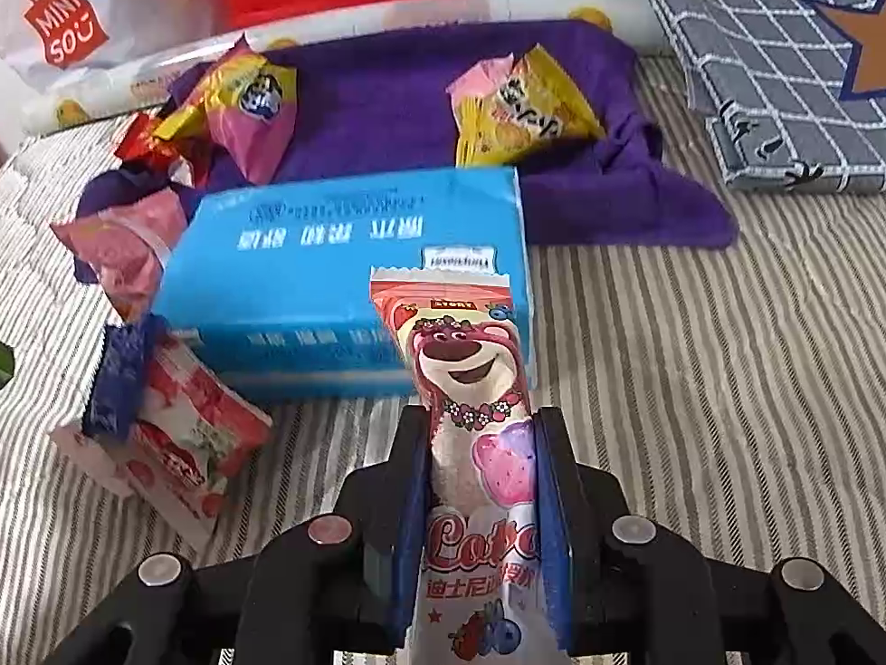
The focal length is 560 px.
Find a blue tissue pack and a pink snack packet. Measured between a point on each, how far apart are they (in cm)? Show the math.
Blue tissue pack: pixel (266, 276), depth ≈ 20.4 cm
Pink snack packet: pixel (125, 244), depth ≈ 21.7 cm
Difference across the image ≈ 8.1 cm
Depth difference = 21.7 - 20.4 = 1.3 cm
Distance = √(difference across the image² + depth difference²) = √(8.1² + 1.3²) = 8.2 cm
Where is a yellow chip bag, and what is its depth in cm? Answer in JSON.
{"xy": [512, 105], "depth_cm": 28.6}
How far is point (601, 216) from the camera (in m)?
0.269
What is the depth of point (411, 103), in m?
0.380
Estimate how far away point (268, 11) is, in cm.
44.5
